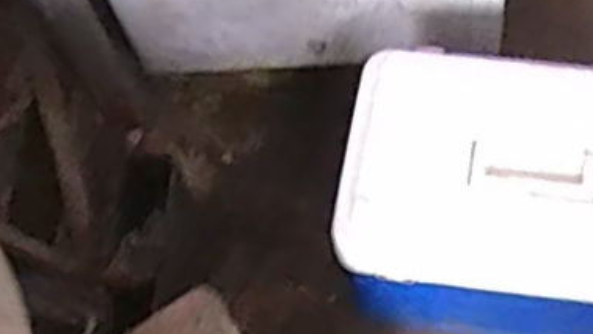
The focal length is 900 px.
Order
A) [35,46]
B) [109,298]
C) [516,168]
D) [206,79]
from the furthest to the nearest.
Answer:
[206,79]
[35,46]
[109,298]
[516,168]

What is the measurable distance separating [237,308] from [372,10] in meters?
0.515

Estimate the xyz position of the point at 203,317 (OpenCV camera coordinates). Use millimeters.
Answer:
(-96, 157, 960)

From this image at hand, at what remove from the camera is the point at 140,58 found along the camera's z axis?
1485mm

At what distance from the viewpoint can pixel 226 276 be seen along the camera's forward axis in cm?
146.8

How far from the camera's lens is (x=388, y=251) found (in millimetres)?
1140

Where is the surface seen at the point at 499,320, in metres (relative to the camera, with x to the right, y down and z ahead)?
(0.285, 0.216, 1.245)

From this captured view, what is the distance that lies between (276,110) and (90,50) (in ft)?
1.015

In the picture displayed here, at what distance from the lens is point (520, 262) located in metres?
1.103

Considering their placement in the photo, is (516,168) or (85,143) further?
(85,143)

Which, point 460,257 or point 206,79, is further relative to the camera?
point 206,79

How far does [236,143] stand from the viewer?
155.6 cm

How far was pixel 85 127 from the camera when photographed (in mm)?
1527

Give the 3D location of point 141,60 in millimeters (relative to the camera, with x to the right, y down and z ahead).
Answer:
(-245, -171, 1492)

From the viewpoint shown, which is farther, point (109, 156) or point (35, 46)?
point (109, 156)

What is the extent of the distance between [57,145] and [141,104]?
0.149m

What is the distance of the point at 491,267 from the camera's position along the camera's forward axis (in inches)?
43.85

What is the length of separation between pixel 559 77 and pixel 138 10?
643 millimetres

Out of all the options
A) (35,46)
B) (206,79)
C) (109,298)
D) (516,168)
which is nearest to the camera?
(516,168)

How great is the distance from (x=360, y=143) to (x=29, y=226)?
0.682 meters

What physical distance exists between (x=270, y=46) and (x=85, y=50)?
28.5 cm

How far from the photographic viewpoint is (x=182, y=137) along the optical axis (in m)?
1.566

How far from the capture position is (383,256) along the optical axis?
114.5 cm
